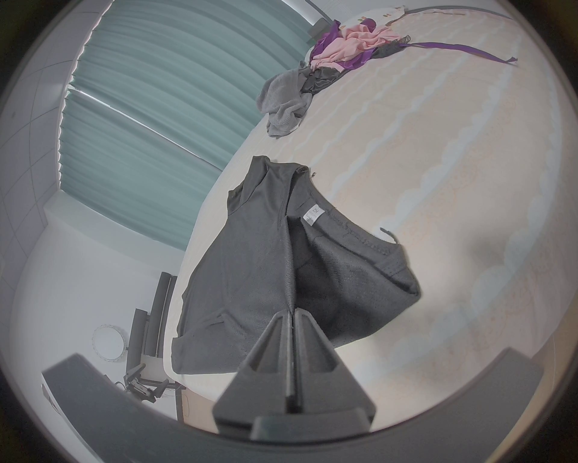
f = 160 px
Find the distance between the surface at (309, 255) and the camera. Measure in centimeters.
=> 13.3 cm
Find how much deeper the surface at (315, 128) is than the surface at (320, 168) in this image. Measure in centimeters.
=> 6.1 cm
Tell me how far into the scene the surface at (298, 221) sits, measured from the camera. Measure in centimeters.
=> 16.4 cm
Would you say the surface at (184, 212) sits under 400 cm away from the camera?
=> Yes
